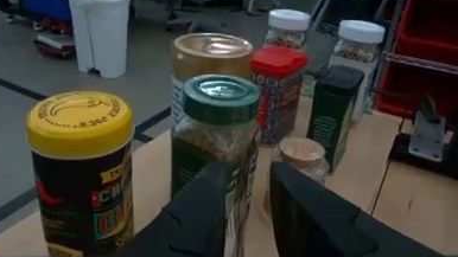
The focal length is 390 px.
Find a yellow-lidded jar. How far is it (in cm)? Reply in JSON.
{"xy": [81, 123], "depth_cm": 17.2}
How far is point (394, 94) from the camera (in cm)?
190.6
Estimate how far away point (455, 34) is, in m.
1.795
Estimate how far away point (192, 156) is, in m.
0.226
